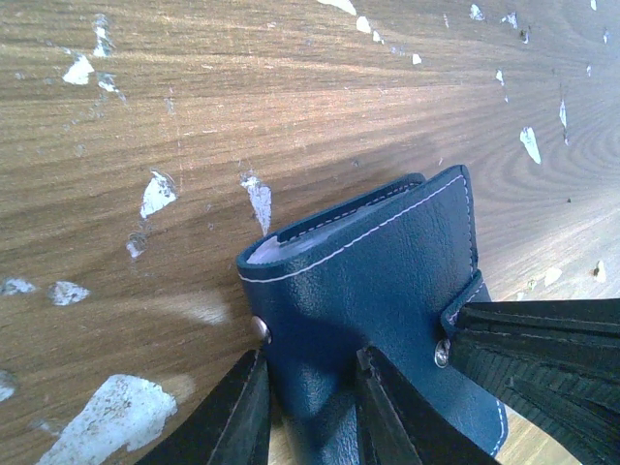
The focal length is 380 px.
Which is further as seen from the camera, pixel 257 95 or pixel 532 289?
pixel 532 289

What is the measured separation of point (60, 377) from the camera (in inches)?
2.86

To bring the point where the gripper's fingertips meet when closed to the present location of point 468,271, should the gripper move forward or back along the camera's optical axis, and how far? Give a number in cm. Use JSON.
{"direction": "forward", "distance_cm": 2.3}

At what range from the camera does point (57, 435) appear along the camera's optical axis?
0.073 meters

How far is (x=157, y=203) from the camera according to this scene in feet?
0.262

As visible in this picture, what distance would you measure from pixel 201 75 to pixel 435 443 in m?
0.082

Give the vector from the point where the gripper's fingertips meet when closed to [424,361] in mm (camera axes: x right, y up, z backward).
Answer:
(32, -1, -11)

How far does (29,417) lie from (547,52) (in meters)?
0.220

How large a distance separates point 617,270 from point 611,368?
22.5 cm

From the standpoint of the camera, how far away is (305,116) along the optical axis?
99mm

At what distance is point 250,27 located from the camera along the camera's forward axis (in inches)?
3.46

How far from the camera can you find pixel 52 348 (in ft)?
0.234

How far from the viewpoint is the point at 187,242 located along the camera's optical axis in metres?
0.084

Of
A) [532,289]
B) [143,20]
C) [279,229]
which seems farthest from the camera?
[532,289]

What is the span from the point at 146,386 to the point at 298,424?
35 mm

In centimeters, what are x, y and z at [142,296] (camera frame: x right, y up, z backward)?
(-3.5, -1.3, -8.0)

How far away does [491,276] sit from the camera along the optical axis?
0.158 m

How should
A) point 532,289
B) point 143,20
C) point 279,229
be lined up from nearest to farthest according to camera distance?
point 143,20 < point 279,229 < point 532,289

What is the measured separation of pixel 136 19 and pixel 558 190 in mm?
195

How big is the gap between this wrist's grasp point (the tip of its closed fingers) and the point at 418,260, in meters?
0.040

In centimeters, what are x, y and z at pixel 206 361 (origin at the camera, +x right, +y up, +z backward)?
(-2.4, -3.0, -9.0)

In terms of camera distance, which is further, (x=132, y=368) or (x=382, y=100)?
(x=382, y=100)

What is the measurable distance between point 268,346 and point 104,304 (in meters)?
0.035

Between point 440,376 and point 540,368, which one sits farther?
point 440,376

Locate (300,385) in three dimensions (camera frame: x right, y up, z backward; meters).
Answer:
(-0.002, -0.033, -0.084)

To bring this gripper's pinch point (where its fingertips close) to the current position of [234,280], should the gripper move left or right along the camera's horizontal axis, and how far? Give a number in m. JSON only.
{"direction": "left", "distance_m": 0.018}

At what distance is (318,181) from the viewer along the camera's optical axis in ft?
0.338
